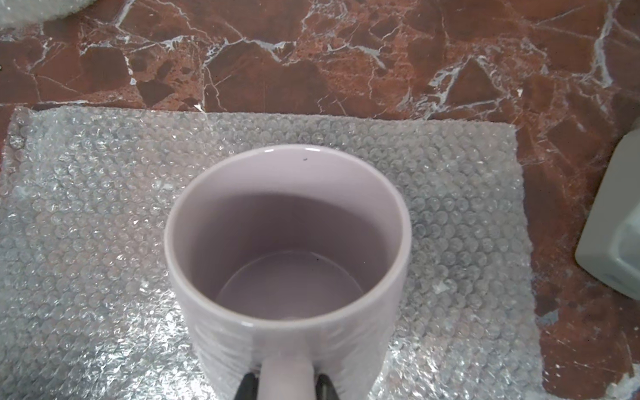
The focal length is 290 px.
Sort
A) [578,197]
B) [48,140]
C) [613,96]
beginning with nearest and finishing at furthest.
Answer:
[48,140], [578,197], [613,96]

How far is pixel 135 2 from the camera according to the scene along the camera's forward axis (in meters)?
0.255

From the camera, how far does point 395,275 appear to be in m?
0.097

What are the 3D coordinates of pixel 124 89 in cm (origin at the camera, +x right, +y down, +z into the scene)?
(-16.7, -8.7, 23.3)

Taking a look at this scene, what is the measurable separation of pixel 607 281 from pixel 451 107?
0.525ft

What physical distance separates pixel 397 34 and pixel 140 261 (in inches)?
10.79

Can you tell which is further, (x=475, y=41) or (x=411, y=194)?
(x=475, y=41)

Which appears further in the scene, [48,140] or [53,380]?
[48,140]

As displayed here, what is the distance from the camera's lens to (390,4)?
10.90 inches

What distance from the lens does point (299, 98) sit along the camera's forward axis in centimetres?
24.7

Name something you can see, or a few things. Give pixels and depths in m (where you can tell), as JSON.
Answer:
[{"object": "red marbled table", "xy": [327, 50], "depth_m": 0.260}, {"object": "pale lilac mug", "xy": [287, 230]}]

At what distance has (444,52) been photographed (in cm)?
27.0

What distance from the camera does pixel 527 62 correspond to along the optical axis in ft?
0.900

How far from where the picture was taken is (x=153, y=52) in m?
0.244

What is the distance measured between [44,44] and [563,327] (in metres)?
0.467

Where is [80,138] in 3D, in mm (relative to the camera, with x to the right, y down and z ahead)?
(-194, -46, 215)

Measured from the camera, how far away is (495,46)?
0.904 feet

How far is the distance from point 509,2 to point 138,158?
34.0 centimetres
